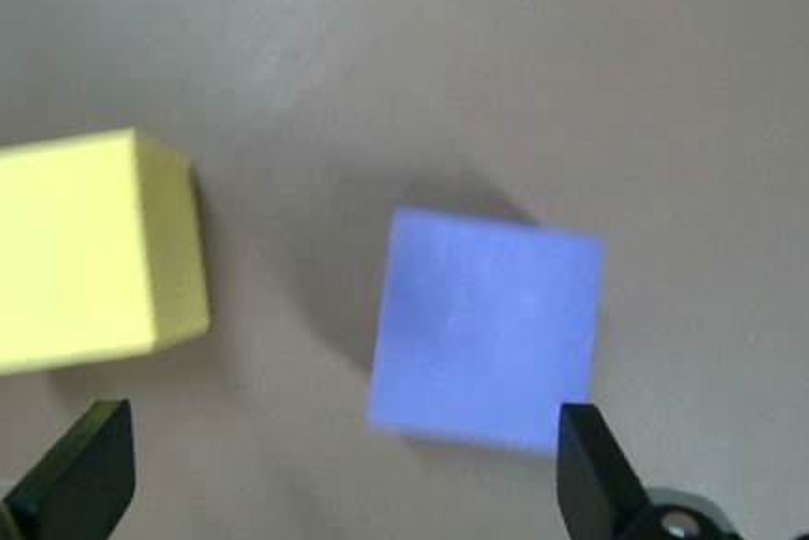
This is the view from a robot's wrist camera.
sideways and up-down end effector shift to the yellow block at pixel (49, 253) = 8.5 cm to the left, 3.7 cm up
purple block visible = true
